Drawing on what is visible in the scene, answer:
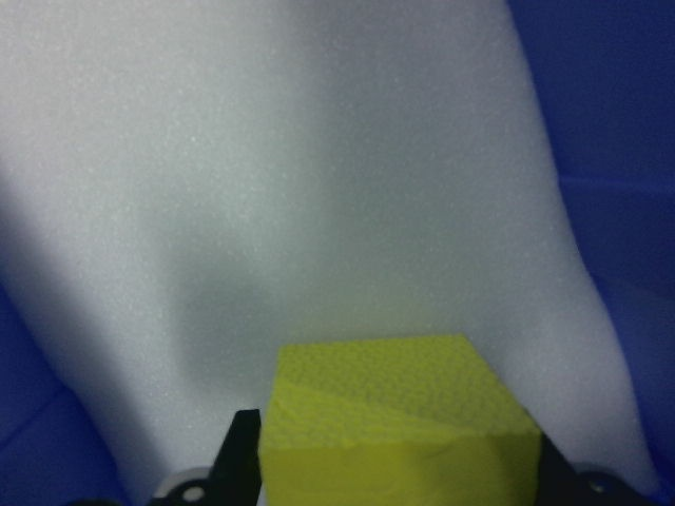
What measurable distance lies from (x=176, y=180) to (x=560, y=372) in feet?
0.45

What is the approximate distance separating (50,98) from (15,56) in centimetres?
1.4

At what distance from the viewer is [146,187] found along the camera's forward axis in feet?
0.48

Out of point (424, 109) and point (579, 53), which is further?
point (424, 109)

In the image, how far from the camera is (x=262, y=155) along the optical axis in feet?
0.47

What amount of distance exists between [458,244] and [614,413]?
0.08 m

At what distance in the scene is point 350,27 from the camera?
0.14 m

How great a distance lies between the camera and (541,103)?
141mm

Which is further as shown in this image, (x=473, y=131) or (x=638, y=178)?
(x=473, y=131)

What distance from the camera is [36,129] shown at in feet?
0.46

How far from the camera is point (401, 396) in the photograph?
12.0 centimetres

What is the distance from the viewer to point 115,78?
139 mm

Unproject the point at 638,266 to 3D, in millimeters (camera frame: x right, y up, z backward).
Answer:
(76, -3, -124)

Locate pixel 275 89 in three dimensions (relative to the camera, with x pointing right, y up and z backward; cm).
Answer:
(-1.9, 4.8, -14.1)

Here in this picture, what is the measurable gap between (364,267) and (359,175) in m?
0.03

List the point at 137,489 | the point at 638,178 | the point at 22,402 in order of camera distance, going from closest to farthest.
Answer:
the point at 638,178 < the point at 22,402 < the point at 137,489

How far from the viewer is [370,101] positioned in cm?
14.2

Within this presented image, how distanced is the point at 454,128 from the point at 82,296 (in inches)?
4.88

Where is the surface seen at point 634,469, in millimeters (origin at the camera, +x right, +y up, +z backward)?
(101, -75, -168)

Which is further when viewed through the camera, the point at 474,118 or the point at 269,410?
the point at 474,118

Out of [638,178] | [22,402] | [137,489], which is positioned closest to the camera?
[638,178]

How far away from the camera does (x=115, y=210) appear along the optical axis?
0.15m

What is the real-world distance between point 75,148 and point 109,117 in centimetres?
1.4
